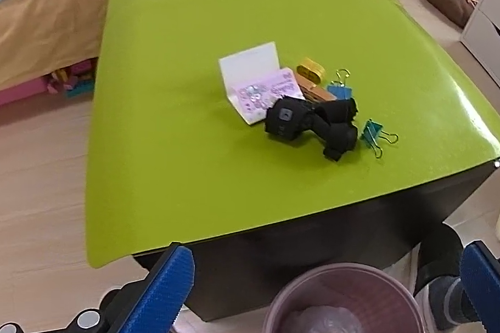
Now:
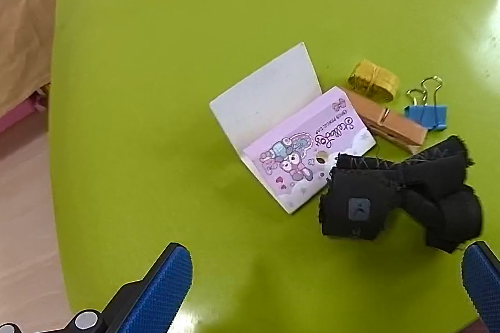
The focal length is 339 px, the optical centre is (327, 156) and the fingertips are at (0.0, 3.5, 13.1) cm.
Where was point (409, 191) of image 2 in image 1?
[315, 115]
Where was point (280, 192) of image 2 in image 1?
[246, 111]
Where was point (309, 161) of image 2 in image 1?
[265, 99]
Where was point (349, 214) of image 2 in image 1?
[279, 115]
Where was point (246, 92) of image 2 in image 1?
[238, 59]
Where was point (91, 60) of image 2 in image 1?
[140, 35]
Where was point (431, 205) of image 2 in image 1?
[326, 124]
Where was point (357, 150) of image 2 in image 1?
[293, 96]
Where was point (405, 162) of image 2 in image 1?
[317, 102]
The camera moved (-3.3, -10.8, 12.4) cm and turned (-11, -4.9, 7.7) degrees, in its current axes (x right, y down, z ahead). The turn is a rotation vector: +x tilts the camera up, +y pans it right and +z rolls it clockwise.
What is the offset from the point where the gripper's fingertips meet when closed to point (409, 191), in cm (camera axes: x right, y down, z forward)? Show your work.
In image 1: (315, 115)
Lens distortion: small
Corrected for the turn = (315, 115) rotated by (11, 4.9, -7.7) degrees = (334, 47)
Disparity in y = 47 - 191 = -144 px
Pixels from centre = 47 - 156 = -109 px
Depth = (focal length * move down - pixels from centre * move ahead) / disparity = (339 * (-10.8) - (-109) * 12.4) / (-144) = (-3661.2 - (-1351.6)) / (-144) = -2309.6 / (-144) = 16.0 cm
Right of the camera = (x - centre x) * depth / focal length = (409 - 327) * 16.0 / 339 = 3.9 cm
Down from the camera = (y - centre y) * depth / focal length = (191 - 156) * 16.0 / 339 = 1.7 cm
From the fingertips = (right, down, depth) - fingertips = (3.9, 1.7, 16.0) - (0.0, 3.5, 13.1) = (3.9, -1.8, 2.9) cm
If I closed now, would that point be between the fingertips? no
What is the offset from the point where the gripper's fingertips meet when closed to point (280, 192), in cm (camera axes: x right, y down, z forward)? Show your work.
In image 1: (246, 111)
Lens distortion: small
Corrected for the turn = (246, 111) rotated by (11, 4.9, -7.7) degrees = (264, 54)
Disparity in y = 54 - 192 = -138 px
Pixels from centre = 54 - 156 = -102 px
Depth = (focal length * move down - pixels from centre * move ahead) / disparity = (339 * (-10.8) - (-102) * 12.4) / (-138) = (-3661.2 - (-1264.8)) / (-138) = -2396.4 / (-138) = 17.4 cm
Right of the camera = (x - centre x) * depth / focal length = (280 - 327) * 17.4 / 339 = -2.4 cm
Down from the camera = (y - centre y) * depth / focal length = (192 - 156) * 17.4 / 339 = 1.8 cm
From the fingertips = (right, down, depth) - fingertips = (-2.4, 1.8, 17.4) - (0.0, 3.5, 13.1) = (-2.4, -1.7, 4.3) cm
If I closed now, would that point be between the fingertips? no
